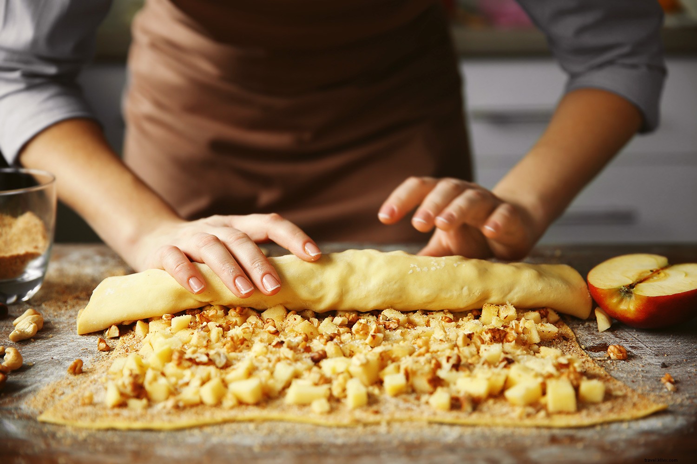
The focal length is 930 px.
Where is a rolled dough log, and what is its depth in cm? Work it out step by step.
Pixel: (349, 288)
Edges: (91, 298), (582, 281)
Size in pixels = sqrt((582 - 91)**2 + (298 - 281)**2) = 491 px
True size ~ 36.2 cm
Distance from the camera = focal length * true size / size in pixels = 930 * 36.2 / 491 = 68.6 cm
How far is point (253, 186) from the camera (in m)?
0.938
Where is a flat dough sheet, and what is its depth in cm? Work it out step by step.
Pixel: (370, 413)
Edges: (38, 418), (658, 403)
Size in pixels = sqrt((658 - 38)**2 + (418 - 403)**2) = 620 px
True size ~ 37.8 cm
Distance from the camera = focal length * true size / size in pixels = 930 * 37.8 / 620 = 56.7 cm
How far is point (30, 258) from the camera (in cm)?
71.2
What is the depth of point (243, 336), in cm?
63.6
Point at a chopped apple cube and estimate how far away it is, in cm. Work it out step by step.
Pixel: (305, 392)
Edges: (286, 394), (328, 390)
Size in pixels = sqrt((328 - 286)**2 + (394 - 390)**2) = 42 px
True size ~ 2.6 cm
Distance from the camera = focal length * true size / size in pixels = 930 * 2.6 / 42 = 57.6 cm
